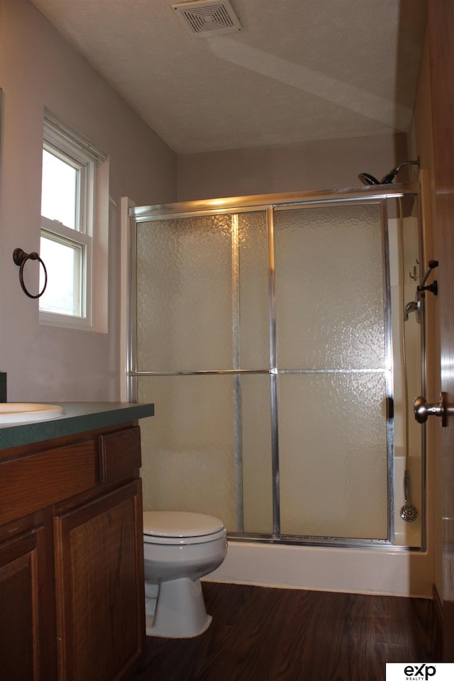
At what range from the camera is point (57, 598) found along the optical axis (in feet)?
4.55

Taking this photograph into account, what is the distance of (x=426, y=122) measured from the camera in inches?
104

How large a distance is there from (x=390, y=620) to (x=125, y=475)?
1.30 metres

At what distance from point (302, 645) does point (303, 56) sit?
8.33 ft

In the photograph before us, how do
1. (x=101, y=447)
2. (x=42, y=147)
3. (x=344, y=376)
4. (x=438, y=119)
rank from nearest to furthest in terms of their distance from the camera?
(x=438, y=119)
(x=101, y=447)
(x=42, y=147)
(x=344, y=376)

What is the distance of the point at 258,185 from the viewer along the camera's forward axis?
3.87 m

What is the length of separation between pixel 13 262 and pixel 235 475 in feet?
4.88

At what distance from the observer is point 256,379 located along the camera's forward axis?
113 inches

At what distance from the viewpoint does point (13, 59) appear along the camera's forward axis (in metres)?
2.15

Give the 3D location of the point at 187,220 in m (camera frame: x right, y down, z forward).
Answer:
(-0.21, -0.63, 3.03)

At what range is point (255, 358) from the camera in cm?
288

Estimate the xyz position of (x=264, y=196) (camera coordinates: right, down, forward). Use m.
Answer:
(0.19, -0.72, 2.89)

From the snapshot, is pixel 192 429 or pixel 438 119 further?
pixel 192 429

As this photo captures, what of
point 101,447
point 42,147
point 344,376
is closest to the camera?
point 101,447

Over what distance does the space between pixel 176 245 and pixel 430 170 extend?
1291 millimetres

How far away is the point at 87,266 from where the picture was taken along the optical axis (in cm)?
286

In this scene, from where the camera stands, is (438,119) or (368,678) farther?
(368,678)

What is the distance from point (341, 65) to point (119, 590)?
252cm

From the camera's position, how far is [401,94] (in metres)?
3.11

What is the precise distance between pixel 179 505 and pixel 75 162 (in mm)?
1784

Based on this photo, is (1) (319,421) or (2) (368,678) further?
(1) (319,421)

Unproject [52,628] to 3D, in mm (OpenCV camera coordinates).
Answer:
(-411, 676, 1358)

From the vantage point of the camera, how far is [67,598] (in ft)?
4.66
